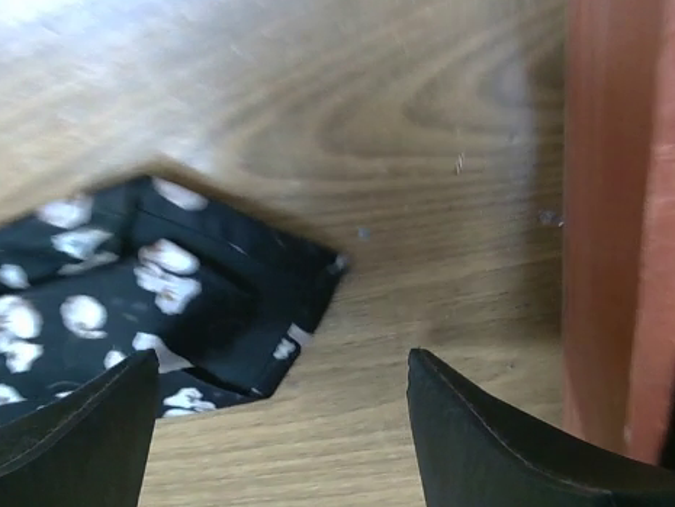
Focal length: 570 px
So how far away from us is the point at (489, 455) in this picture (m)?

Approximately 0.085 m.

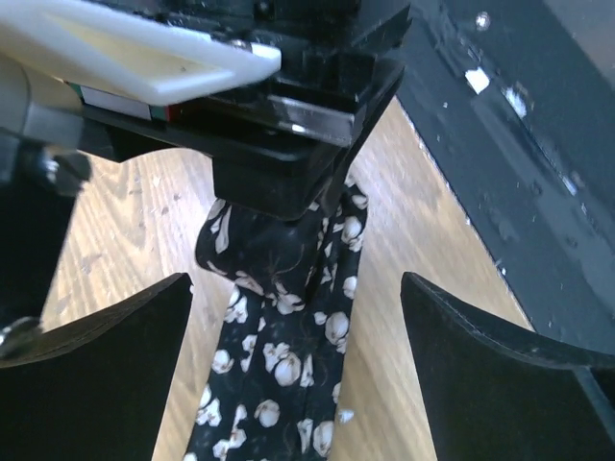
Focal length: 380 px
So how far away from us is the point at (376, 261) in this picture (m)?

Approximately 0.218 m.

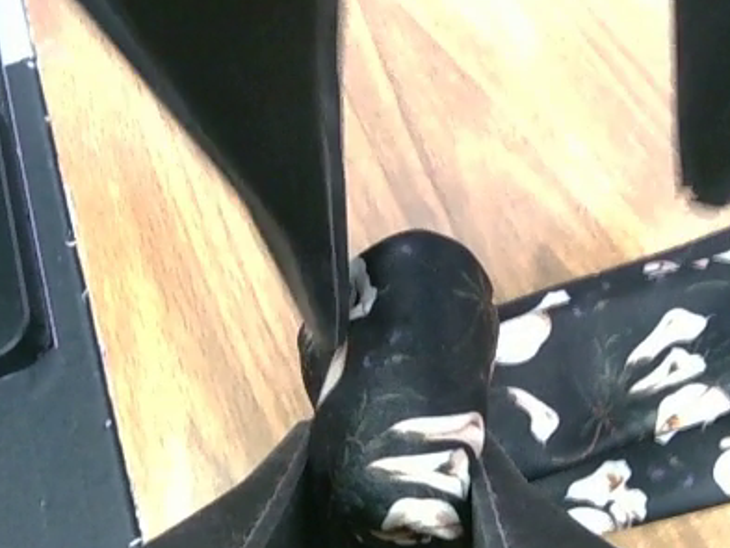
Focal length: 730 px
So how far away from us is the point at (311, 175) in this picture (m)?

Approximately 0.090 m.

